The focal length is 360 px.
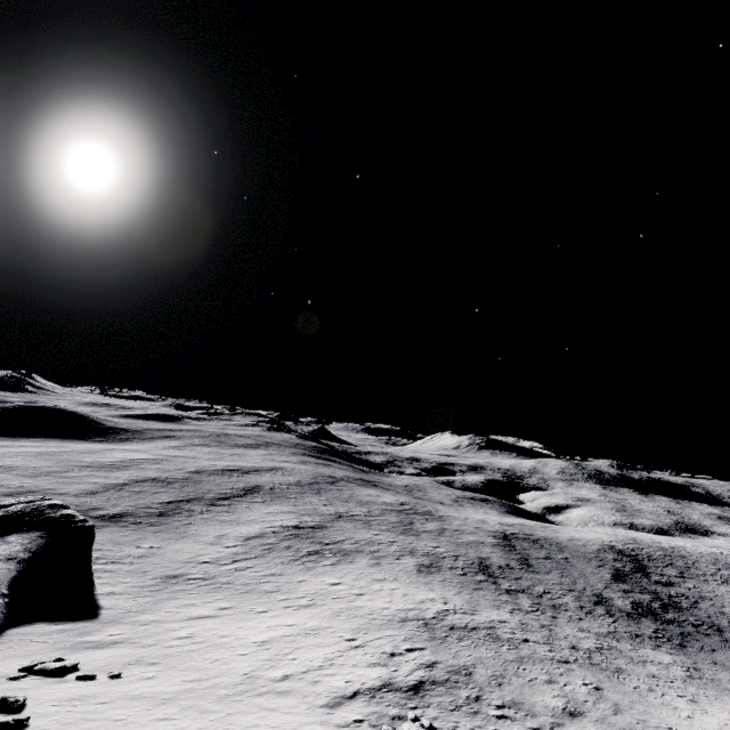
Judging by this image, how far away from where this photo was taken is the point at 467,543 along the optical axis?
50.1 m

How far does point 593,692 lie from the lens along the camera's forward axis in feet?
62.1

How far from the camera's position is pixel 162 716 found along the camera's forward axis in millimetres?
12188

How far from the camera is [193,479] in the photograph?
6938cm

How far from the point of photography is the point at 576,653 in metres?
24.3

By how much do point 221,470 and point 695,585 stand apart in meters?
80.9

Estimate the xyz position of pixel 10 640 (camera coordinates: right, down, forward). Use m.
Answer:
(-17.80, 13.84, 18.34)

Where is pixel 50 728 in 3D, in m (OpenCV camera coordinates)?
(-9.43, 10.90, 10.95)

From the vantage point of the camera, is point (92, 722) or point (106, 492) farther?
point (106, 492)

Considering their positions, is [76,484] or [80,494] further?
[76,484]

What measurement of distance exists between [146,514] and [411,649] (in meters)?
42.6

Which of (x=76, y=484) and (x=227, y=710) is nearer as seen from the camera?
(x=227, y=710)

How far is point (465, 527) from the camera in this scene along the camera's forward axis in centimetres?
5838

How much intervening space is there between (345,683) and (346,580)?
17.3 meters

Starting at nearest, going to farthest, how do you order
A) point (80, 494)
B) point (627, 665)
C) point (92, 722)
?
point (92, 722), point (627, 665), point (80, 494)

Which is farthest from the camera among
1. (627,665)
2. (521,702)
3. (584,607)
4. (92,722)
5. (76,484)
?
(76,484)

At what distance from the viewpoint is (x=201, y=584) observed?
30156 millimetres

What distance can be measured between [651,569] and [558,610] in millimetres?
29155

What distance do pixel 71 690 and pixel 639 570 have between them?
62680mm

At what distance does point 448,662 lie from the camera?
19625 millimetres

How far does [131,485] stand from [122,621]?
46.8m

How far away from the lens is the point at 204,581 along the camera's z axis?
31.0m

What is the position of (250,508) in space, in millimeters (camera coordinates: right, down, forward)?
(-17558, 21926, 55906)
